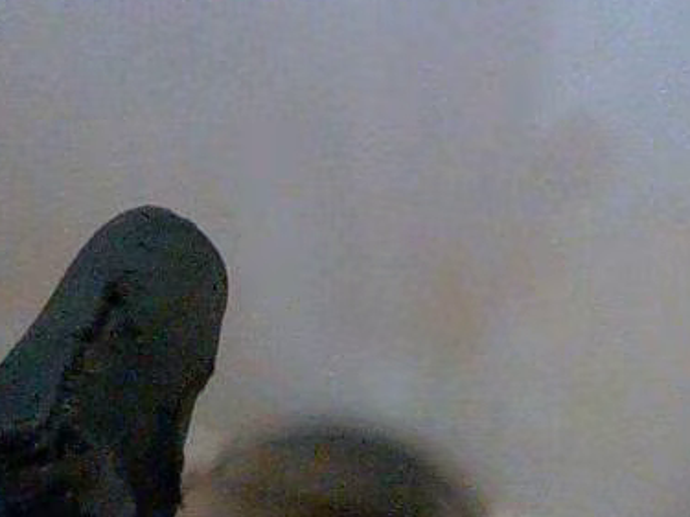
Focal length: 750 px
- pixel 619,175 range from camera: 27.7 centimetres
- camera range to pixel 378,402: 50.0 centimetres
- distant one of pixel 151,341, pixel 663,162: pixel 663,162
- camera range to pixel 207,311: 9.4 centimetres
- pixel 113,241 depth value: 8.8 centimetres
